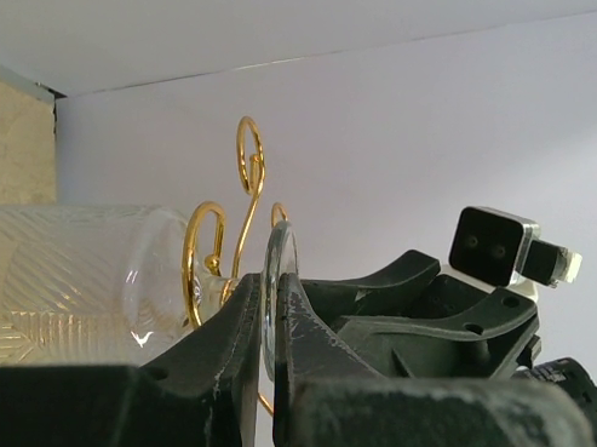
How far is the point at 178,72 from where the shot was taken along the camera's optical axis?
665mm

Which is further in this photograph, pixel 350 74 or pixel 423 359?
pixel 350 74

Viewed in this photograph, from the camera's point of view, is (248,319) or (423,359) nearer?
(248,319)

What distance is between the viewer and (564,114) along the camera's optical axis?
0.64 meters

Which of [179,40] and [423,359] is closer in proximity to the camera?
[423,359]

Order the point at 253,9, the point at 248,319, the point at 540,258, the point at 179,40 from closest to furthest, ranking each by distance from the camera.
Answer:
the point at 248,319
the point at 540,258
the point at 253,9
the point at 179,40

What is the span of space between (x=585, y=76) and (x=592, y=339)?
1.167ft

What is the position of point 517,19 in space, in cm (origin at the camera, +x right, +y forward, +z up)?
(30.3, 63.5, 28.2)

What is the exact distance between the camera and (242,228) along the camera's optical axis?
25.28 inches

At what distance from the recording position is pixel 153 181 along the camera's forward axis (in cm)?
67.4

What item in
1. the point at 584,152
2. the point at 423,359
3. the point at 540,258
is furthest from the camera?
the point at 584,152

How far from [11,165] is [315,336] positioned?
58.7 cm

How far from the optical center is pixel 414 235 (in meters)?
0.64

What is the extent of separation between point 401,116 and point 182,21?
31.7cm

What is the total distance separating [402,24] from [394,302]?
1.590ft

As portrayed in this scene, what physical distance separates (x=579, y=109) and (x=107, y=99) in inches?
26.59

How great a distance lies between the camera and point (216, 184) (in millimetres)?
667

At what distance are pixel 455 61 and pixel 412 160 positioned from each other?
6.19 inches

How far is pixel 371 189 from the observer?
2.139ft

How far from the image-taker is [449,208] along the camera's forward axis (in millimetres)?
642

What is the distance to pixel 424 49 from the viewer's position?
661mm

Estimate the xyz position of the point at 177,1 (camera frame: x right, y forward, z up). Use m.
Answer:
(-0.131, 0.496, 0.239)

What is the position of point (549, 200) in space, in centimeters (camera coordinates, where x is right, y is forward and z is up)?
(33.9, 63.2, 3.1)
